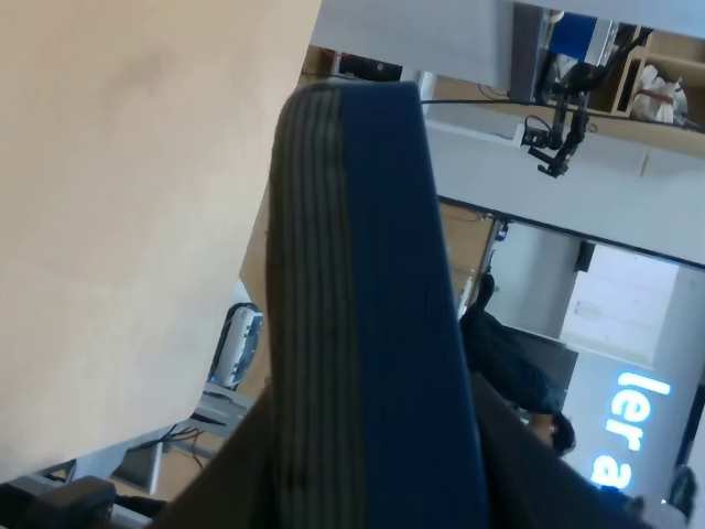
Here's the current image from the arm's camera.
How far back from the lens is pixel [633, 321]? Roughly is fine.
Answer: Close to 4.2 meters.
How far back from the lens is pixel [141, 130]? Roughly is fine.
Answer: Close to 0.6 meters.
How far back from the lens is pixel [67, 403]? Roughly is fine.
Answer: Close to 0.6 meters.
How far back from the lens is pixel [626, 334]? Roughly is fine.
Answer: Close to 4.2 meters.
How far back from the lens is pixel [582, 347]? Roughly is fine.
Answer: Close to 4.3 meters.
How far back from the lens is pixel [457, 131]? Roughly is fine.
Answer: Close to 2.7 meters.
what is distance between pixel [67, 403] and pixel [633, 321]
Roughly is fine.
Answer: 4.1 meters or so.
